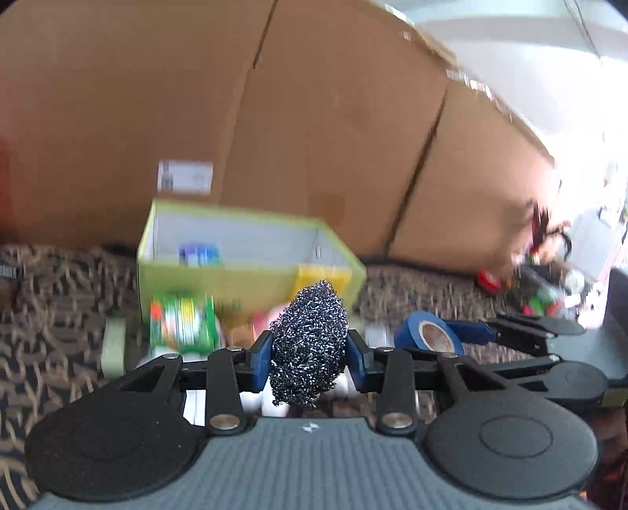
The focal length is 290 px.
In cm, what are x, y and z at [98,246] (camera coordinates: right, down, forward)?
(-32.8, -3.0, 36.6)

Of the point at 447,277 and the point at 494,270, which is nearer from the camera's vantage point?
the point at 447,277

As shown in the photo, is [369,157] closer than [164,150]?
No

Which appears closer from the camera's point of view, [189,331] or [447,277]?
[189,331]

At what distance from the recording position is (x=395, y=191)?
51.1 cm

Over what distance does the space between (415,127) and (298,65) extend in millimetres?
234

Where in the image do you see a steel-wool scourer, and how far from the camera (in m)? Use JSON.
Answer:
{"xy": [309, 345], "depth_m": 0.130}

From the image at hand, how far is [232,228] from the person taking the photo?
43.1 cm

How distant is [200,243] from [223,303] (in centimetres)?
15.2

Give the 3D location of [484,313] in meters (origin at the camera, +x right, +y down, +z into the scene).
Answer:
(0.403, 0.109, 0.582)

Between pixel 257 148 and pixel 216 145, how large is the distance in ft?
0.195

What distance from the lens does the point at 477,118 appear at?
0.469 meters

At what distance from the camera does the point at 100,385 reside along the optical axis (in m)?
0.206

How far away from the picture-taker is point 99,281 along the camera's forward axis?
12.57 inches

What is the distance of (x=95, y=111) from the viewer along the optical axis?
26.7cm

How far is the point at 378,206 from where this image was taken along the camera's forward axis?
51.7cm

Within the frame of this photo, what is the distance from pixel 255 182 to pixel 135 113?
0.675 ft

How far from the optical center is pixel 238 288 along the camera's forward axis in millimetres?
308
